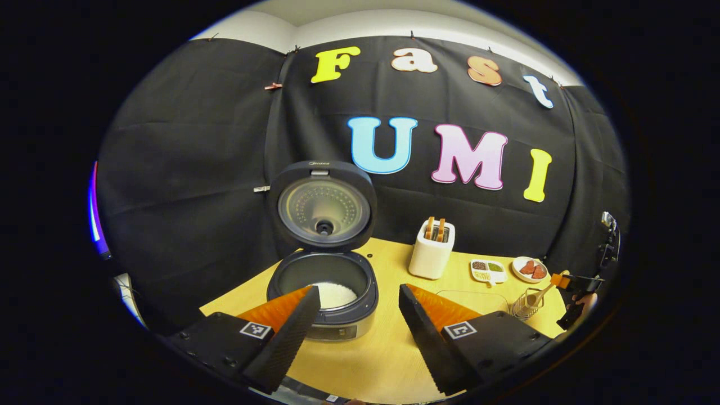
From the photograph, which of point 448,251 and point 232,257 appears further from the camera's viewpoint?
point 232,257

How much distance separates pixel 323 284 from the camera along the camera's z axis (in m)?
0.45

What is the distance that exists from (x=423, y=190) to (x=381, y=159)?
10.02 inches

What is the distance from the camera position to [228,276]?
739mm

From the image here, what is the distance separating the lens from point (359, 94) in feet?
2.49

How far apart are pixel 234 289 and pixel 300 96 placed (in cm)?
112.0

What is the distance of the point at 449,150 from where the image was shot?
698mm

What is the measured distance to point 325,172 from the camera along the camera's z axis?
0.32 metres

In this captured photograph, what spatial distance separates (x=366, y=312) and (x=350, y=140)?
0.82m

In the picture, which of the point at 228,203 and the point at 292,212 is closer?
the point at 292,212

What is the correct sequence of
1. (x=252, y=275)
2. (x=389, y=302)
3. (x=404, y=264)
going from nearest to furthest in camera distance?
(x=389, y=302), (x=404, y=264), (x=252, y=275)

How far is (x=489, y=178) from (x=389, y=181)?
483 mm

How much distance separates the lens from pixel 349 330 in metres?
0.26

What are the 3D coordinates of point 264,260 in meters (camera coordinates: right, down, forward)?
(-0.626, 0.404, 1.000)

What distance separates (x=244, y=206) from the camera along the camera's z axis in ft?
2.81

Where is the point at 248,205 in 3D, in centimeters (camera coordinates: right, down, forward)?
(-63.7, -0.6, 87.6)

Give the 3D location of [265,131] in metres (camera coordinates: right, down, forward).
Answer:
(-0.570, -0.503, 0.884)

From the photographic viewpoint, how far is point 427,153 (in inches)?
29.06

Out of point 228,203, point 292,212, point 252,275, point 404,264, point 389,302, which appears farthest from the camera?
point 252,275

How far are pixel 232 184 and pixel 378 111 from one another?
85.0 centimetres

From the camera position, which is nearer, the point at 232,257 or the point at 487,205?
the point at 487,205

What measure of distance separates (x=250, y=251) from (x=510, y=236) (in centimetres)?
145.1

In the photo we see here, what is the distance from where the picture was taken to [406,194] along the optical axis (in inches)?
31.93
